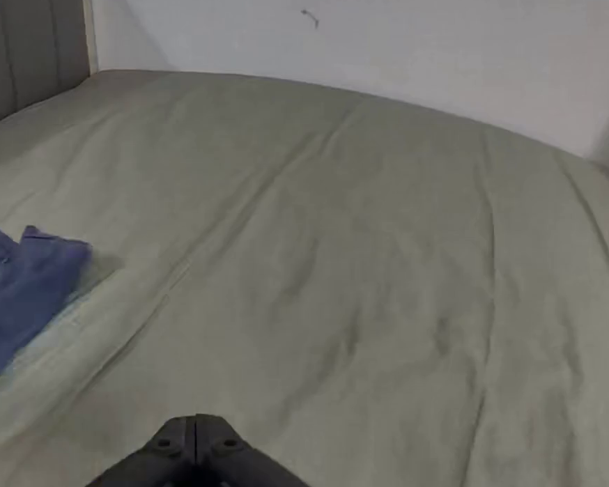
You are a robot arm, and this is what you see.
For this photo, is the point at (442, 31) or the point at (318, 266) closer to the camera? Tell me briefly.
The closer one is the point at (318, 266).
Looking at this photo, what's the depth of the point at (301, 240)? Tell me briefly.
39.0 centimeters from the camera.
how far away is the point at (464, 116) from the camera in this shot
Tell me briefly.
Roughly 92.9 centimeters.
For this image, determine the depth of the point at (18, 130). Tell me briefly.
About 54.4 centimeters from the camera.
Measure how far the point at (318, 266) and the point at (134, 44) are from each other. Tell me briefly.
roughly 89.2 centimeters
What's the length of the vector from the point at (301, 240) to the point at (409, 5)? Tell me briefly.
Approximately 72.1 centimeters.
